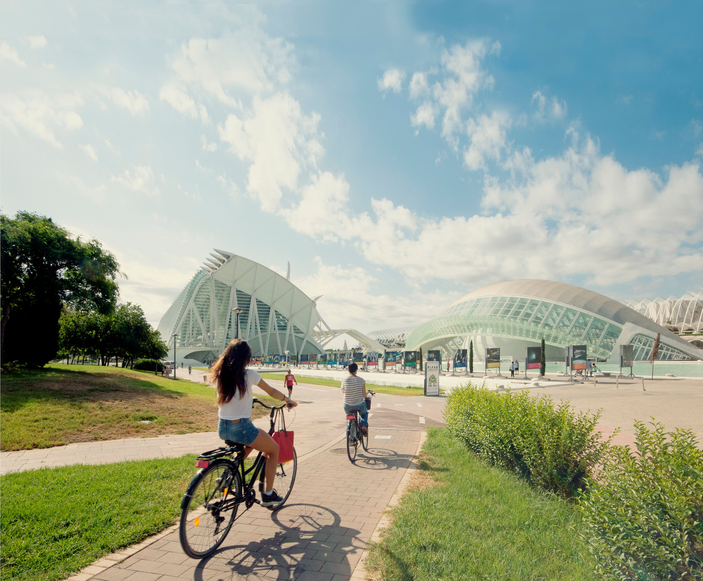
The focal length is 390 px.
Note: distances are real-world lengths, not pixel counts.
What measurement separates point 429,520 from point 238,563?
1.99 meters

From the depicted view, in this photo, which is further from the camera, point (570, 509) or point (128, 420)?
point (128, 420)

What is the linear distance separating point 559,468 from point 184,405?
11.5 meters

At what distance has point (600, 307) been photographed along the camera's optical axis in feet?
174

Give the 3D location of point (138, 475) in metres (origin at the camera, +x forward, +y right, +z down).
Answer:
(5.74, -3.11, 2.71)

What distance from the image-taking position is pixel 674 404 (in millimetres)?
16516

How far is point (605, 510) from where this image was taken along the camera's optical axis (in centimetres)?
303

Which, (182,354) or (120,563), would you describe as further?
(182,354)

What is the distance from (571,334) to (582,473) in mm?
46849

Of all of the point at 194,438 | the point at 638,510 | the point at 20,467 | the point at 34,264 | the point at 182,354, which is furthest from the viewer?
the point at 182,354

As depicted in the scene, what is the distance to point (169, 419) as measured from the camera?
10961 millimetres

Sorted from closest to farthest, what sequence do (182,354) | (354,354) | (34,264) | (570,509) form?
(570,509)
(34,264)
(354,354)
(182,354)

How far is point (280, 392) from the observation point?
4066mm

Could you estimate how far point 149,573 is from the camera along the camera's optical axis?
3334mm

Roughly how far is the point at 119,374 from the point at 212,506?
21003 millimetres

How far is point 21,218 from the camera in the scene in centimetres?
1986

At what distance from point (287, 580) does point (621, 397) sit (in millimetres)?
21815

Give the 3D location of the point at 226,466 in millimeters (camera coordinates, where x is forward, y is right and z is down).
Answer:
(3906, -1245, 1746)

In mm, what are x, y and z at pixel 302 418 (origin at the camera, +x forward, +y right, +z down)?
(12797, -1582, 4172)

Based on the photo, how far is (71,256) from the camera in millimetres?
19891

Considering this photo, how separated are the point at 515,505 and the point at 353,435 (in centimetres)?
315

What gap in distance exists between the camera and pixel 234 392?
3918 mm

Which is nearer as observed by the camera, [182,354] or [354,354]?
[354,354]
